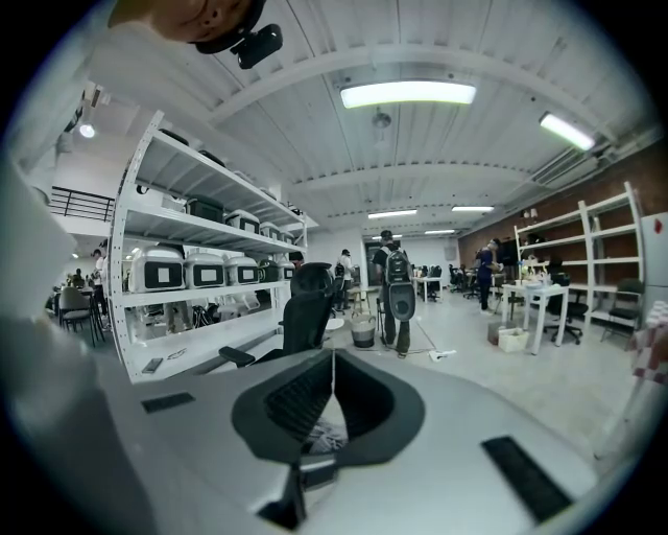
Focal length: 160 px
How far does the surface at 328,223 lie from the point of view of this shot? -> By my estimate, the surface at 328,223 is 15.2 feet from the camera.
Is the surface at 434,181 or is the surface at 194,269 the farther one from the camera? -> Comparing the surface at 194,269 and the surface at 434,181, the more distant object is the surface at 434,181.
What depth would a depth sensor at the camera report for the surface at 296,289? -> By my estimate, the surface at 296,289 is 2.4 feet from the camera.
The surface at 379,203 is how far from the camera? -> Looking through the camera, the surface at 379,203 is about 12.8 feet away.
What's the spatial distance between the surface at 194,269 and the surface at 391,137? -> In the real scene, the surface at 194,269 and the surface at 391,137 are separated by 8.7 feet, point to point.
